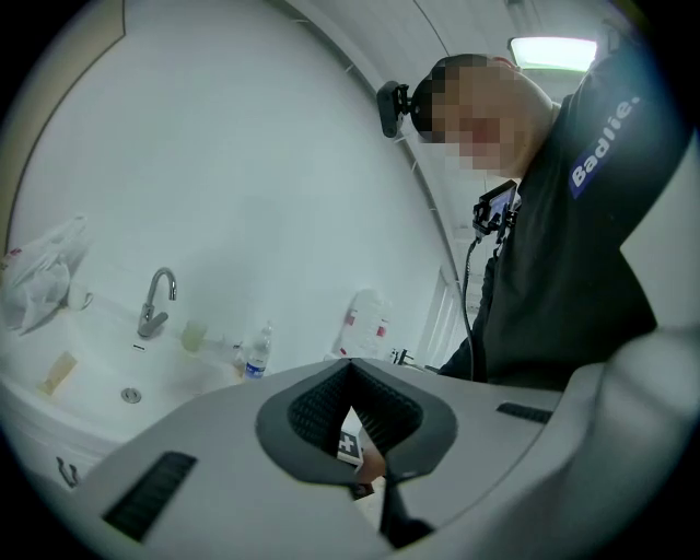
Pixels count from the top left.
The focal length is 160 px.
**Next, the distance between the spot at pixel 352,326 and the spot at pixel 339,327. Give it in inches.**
Approx. 4.1 inches

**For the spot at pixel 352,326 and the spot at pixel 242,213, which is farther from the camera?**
The spot at pixel 352,326

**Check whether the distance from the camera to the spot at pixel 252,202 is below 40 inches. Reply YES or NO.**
YES

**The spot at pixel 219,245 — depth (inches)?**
Approx. 21.2 inches

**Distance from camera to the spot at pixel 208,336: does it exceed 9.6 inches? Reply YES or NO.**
YES

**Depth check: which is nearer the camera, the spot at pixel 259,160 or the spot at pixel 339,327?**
The spot at pixel 259,160

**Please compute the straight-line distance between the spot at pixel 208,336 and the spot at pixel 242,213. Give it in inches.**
Approx. 20.4 inches

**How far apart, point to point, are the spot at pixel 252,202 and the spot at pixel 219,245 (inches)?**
Approx. 8.8 inches

